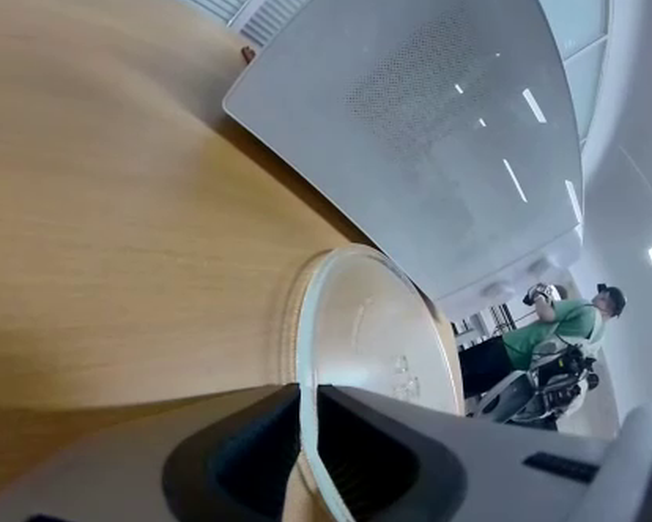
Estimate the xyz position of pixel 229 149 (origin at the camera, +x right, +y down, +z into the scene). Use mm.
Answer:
(-75, -90, 170)

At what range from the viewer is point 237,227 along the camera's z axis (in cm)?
13.8

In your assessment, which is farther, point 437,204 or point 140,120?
point 437,204

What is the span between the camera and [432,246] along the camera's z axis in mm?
265

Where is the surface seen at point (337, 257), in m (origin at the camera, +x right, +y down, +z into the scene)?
(0.010, -0.003, 0.198)

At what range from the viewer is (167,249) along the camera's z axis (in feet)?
0.32

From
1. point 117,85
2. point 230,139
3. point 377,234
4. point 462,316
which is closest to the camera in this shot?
point 117,85

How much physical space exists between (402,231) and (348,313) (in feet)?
0.40

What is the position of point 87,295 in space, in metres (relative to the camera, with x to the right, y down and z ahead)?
(-0.086, 0.012, 0.062)

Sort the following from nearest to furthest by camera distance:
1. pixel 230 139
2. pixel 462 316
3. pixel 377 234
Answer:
1. pixel 230 139
2. pixel 377 234
3. pixel 462 316

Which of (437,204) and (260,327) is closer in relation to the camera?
(260,327)

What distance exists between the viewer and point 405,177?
20.4cm

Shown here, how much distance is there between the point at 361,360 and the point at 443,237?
0.17 m

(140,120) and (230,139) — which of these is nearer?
(140,120)

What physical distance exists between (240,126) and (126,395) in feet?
0.74

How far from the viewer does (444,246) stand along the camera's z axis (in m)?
0.27

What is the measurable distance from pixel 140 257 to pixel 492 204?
293 mm

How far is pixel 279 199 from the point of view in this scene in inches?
7.50

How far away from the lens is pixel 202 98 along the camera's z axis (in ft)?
0.58

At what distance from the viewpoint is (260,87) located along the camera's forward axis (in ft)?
0.48

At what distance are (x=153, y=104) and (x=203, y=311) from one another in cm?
15.5

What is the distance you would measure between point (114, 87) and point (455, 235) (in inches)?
13.25

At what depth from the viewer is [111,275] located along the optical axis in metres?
0.07
